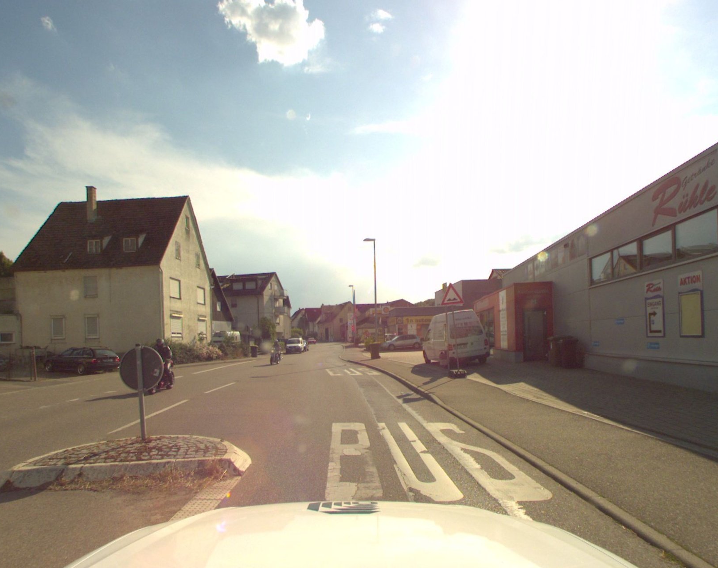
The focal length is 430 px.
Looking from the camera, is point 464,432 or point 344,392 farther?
point 344,392

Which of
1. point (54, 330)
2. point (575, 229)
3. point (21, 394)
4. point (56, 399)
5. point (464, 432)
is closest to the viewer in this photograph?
point (464, 432)

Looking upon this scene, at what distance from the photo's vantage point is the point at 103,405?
994cm

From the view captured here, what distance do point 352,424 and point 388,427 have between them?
65cm

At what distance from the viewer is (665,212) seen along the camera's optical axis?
10314mm

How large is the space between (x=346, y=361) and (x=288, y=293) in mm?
45891

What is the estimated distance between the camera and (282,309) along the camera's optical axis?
70.8 metres

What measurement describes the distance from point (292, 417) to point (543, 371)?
9.20m

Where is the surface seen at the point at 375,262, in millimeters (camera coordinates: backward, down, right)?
(-30022, -1353, 996)

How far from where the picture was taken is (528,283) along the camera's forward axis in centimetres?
1777

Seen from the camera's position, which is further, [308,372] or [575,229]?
[308,372]

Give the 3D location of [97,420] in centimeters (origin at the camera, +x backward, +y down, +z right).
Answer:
(-806, 269, -525)

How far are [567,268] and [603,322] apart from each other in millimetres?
3355

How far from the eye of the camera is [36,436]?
6.66 metres

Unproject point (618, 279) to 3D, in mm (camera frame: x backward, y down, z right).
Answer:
(-12373, -67, 7087)

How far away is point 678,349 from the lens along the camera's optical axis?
9771 mm

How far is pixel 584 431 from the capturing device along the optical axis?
6.48m

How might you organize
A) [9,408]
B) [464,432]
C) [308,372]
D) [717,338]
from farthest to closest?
[308,372] → [9,408] → [717,338] → [464,432]

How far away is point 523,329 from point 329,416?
11.7 meters

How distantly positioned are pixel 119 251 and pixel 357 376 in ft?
68.5

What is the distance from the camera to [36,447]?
19.4 feet

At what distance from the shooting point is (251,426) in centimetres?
733

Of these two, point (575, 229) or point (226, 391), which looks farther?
point (575, 229)
